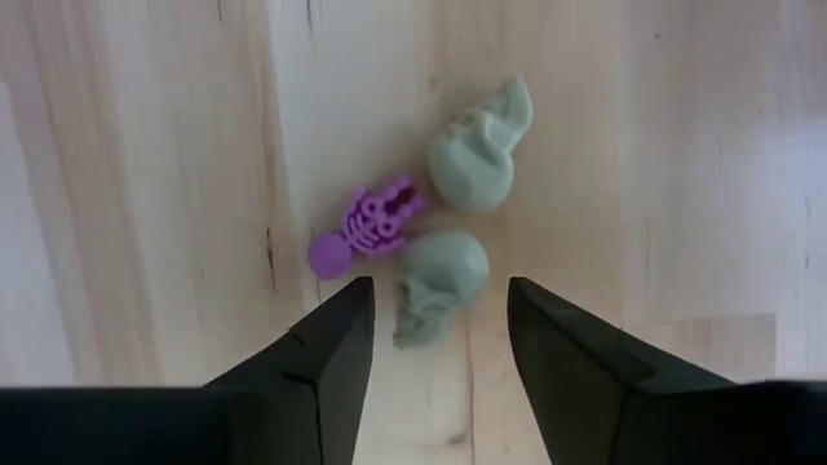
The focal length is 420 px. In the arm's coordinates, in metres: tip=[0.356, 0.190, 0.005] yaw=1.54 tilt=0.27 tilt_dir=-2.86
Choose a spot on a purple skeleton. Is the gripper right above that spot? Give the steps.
Purple skeleton: pixel (370, 222)
Spot straight below the gripper: (451, 300)
Offset right in the image: about -0.021 m
Offset up in the image: about 0.020 m
Image right, in the arm's axes = (cos(yaw), sin(yaw)) = (cos(1.54), sin(1.54)) = (0.031, 1.000)
Image up, in the arm's axes = (-sin(yaw), cos(yaw)) = (-1.000, 0.031)
Move = offset right * image right + offset up * image up = -0.021 * (0.031, 1.000) + 0.020 * (-1.000, 0.031) = (-0.021, -0.020) m
Goal = tip + move = (0.356, 0.190) + (-0.021, -0.020) = (0.335, 0.170) m
Length of the move = sqrt((-0.021)^2 + (-0.020)^2) = 0.029 m
Lined up (within 0.02 m)? 0.029 >= 0.02, so no
